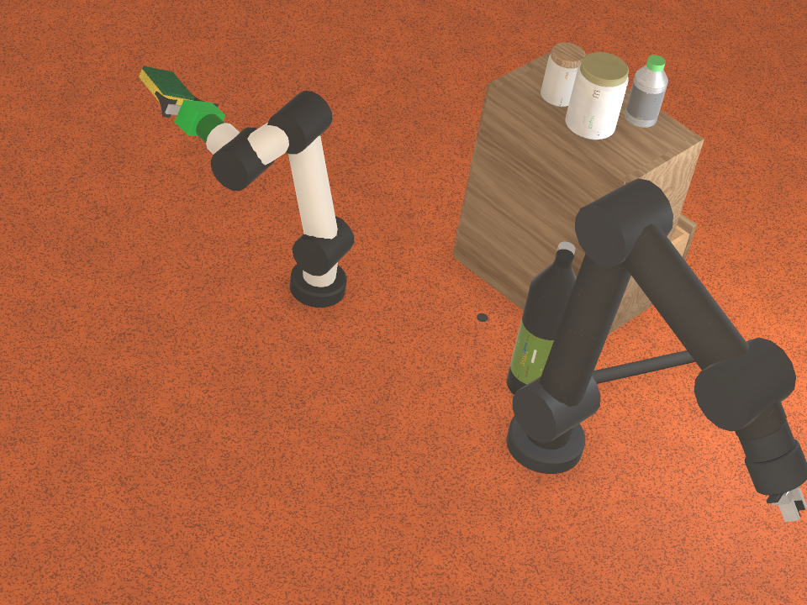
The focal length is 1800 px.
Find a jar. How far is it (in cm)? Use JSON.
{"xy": [561, 73], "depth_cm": 304.6}
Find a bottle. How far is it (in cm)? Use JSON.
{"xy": [647, 93], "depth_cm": 304.2}
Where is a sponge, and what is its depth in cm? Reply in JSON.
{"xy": [165, 84], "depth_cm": 317.4}
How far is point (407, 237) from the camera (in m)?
3.415
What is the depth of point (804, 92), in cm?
393.4
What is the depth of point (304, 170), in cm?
308.1
